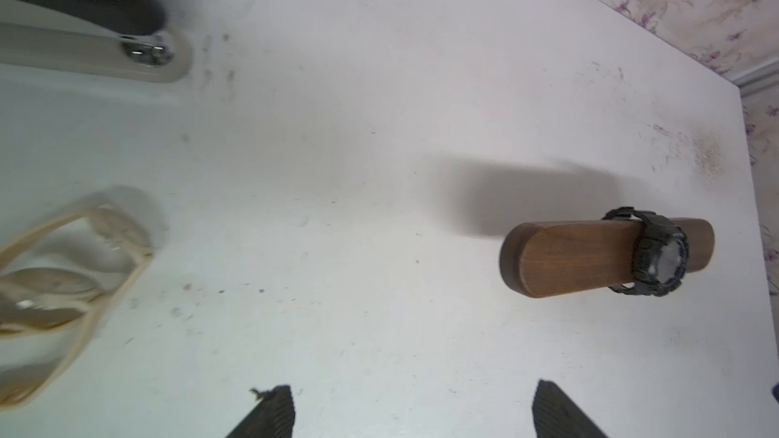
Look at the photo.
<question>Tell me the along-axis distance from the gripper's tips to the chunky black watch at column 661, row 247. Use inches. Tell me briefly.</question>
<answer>Around 5.9 inches to go.</answer>
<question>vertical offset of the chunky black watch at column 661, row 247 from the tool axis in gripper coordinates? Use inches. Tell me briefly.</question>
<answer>It's 1.6 inches down in the gripper's frame.</answer>
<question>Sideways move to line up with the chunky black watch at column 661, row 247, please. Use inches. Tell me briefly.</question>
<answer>7.6 inches to the right, roughly.</answer>
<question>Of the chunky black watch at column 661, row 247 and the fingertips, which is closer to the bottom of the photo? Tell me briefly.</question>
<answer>The fingertips are closer to the bottom edge than the chunky black watch at column 661, row 247.</answer>
